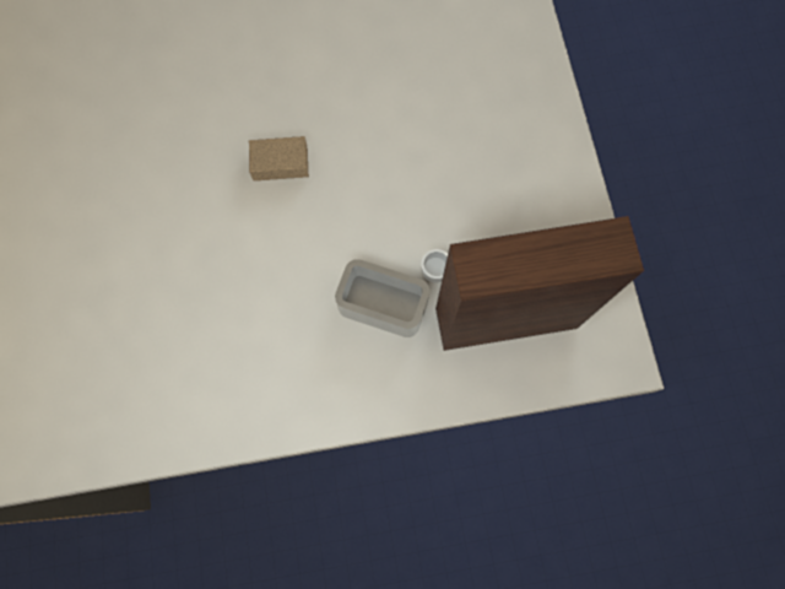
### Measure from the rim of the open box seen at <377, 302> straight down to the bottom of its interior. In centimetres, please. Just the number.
4.1

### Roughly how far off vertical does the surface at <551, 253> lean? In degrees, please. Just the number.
90

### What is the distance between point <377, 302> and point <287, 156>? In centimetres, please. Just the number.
23.5

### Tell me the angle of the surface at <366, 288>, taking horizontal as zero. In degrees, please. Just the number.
0

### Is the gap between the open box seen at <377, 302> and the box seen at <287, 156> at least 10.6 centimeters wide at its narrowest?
Yes.

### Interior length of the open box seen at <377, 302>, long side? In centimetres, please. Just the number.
9.3

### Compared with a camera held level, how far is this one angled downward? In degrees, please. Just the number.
74

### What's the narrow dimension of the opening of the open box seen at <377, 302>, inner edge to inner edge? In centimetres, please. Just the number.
4.9

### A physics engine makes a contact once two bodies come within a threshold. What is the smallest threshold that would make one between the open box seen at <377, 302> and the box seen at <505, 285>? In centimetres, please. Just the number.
1.2

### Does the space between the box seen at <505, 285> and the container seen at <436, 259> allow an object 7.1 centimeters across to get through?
No.

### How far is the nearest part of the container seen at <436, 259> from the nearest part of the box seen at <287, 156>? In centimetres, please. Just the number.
20.0

